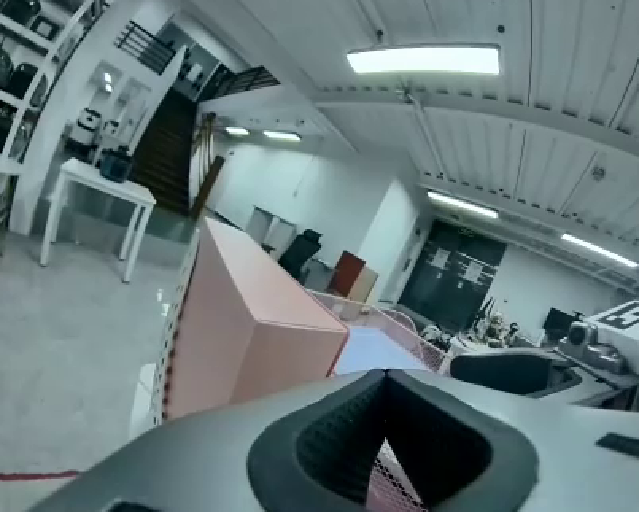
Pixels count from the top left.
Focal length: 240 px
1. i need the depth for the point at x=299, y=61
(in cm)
Looks like 260.3 centimeters.
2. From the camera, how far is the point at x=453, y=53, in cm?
The point at x=453, y=53 sits about 104.9 centimeters away.
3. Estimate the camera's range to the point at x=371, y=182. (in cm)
The camera is 368.7 centimeters from the point at x=371, y=182.
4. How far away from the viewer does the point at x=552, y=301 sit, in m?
It's 3.207 meters away.
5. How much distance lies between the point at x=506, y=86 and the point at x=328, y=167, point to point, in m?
Roughly 3.220 meters.
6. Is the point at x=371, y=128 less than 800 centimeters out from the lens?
Yes.
